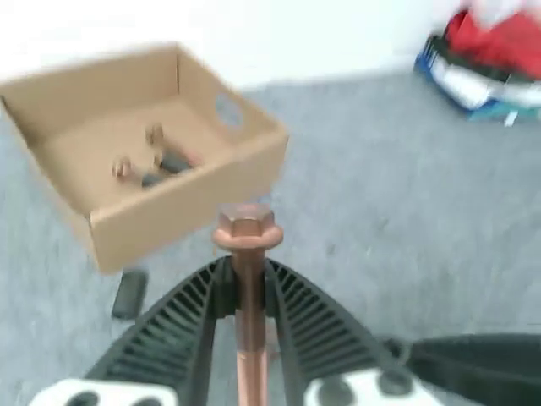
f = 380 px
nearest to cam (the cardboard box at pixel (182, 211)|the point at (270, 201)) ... cardboard box at pixel (182, 211)
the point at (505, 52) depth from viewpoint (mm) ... 559
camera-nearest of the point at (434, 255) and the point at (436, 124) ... point at (434, 255)
